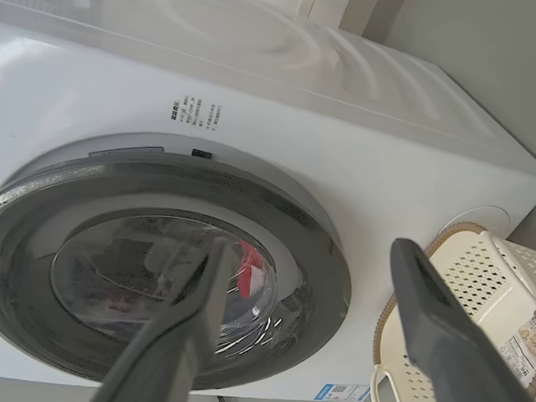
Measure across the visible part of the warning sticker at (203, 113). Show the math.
True size ≈ 4.7 cm
Endpoints: (172, 105), (220, 118)
Apparent size = sqrt((220 - 172)^2 + (118 - 105)^2) = 50 px
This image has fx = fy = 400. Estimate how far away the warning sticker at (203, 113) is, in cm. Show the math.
Distance from the camera = focal length * true size / apparent size = 400 * 4.7 / 50 = 37.6 cm
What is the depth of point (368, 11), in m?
1.112
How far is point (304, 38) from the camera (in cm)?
63.6
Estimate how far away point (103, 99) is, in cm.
38.5
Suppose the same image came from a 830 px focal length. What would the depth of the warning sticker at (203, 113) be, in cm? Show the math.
Distance from the camera = focal length * true size / apparent size = 830 * 4.7 / 50 = 78.0 cm
